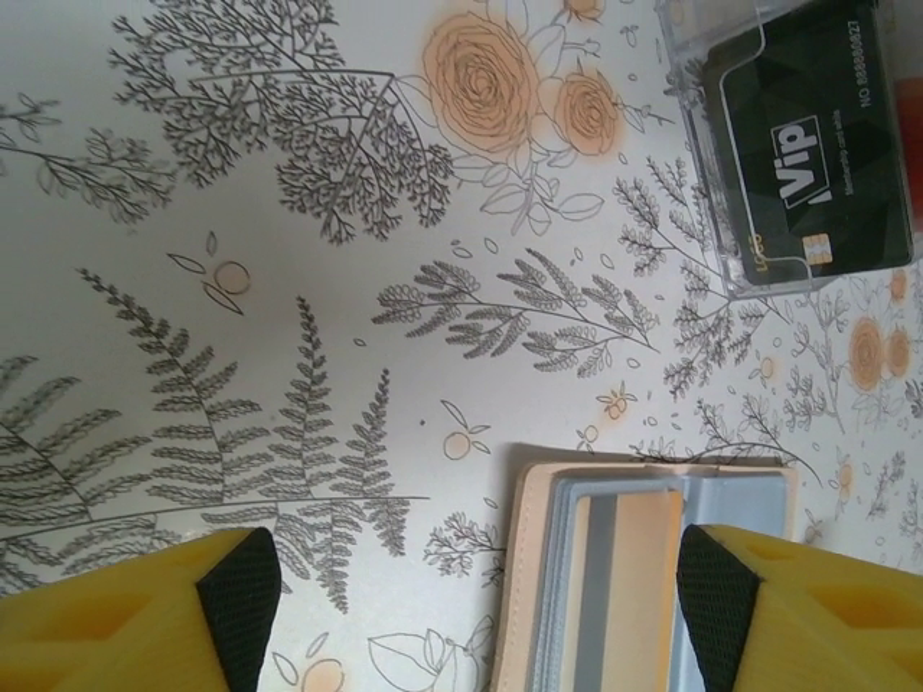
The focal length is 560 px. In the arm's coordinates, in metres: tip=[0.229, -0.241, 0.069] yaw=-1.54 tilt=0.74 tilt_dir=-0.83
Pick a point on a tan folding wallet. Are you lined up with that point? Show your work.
Tan folding wallet: pixel (527, 577)
Where the gripper would land if lowered straight down: (346, 487)
Gap right in the picture ≈ 0.051 m
Gap up in the picture ≈ -0.033 m
Picture right, in the arm's axes = (cos(yaw), sin(yaw)) = (cos(-1.54), sin(-1.54)) = (0.031, -1.000)
Picture up, in the arm's axes = (-sin(yaw), cos(yaw)) = (1.000, 0.031)
Move = gap right · picture right + gap up · picture up = 0.051 · (0.031, -1.000) + (-0.033) · (1.000, 0.031) = (-0.031, -0.052) m
Target = tip + move = (0.229, -0.241) + (-0.031, -0.052) = (0.198, -0.293) m
Distance to move = √((-0.031)² + (-0.052)²) = 0.061 m
Lined up (within 0.02 m)? 0.061 ≥ 0.02, so no
